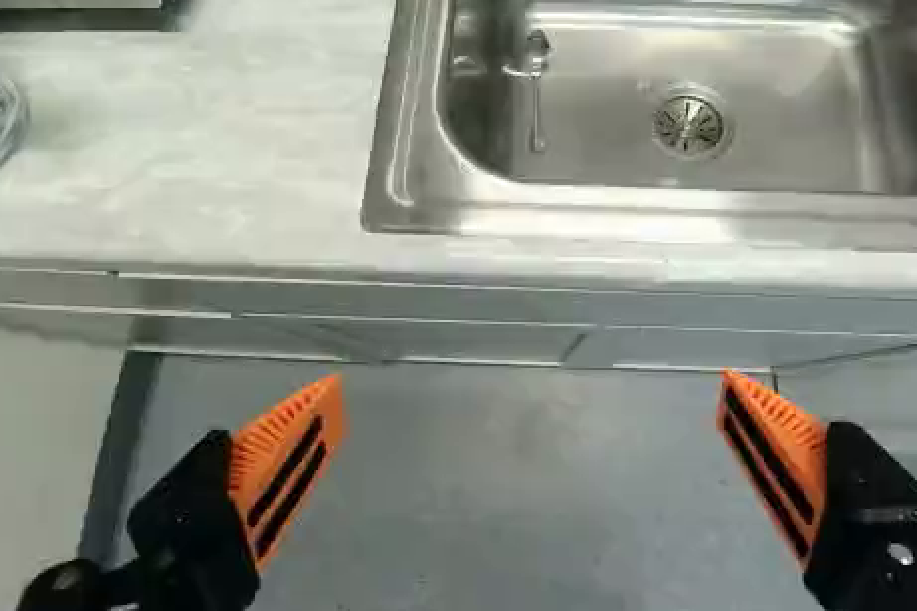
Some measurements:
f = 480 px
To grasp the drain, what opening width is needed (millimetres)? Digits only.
90
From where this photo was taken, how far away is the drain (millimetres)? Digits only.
605
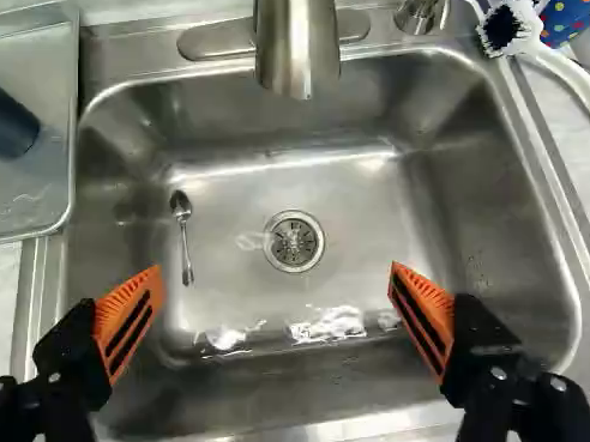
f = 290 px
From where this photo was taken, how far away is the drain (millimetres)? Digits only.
527
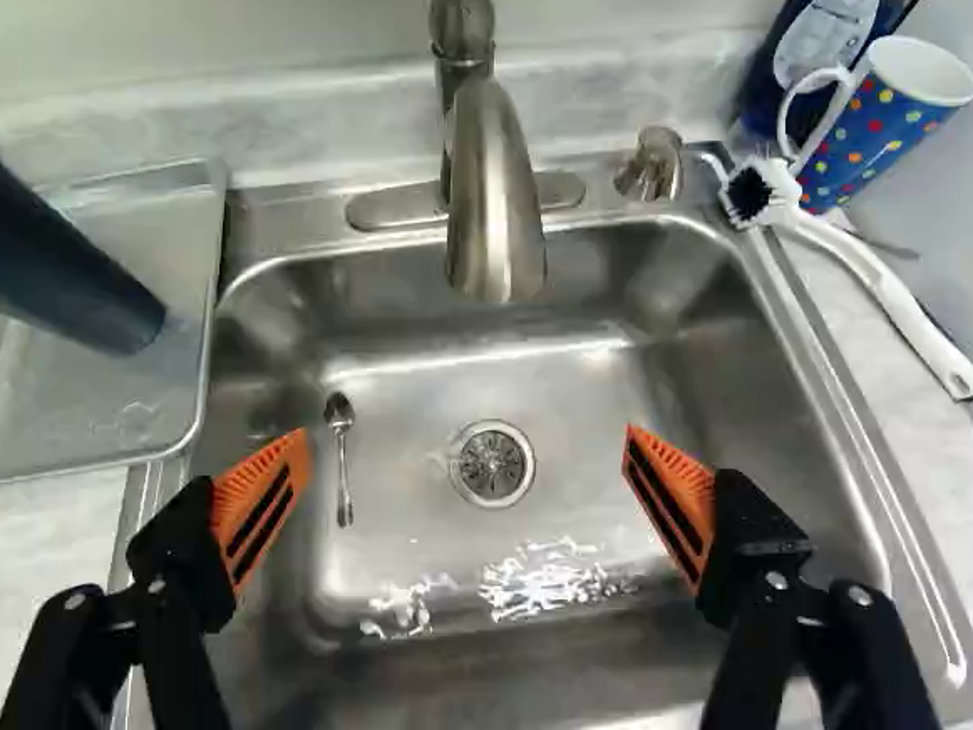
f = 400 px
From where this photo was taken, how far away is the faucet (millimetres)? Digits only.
184
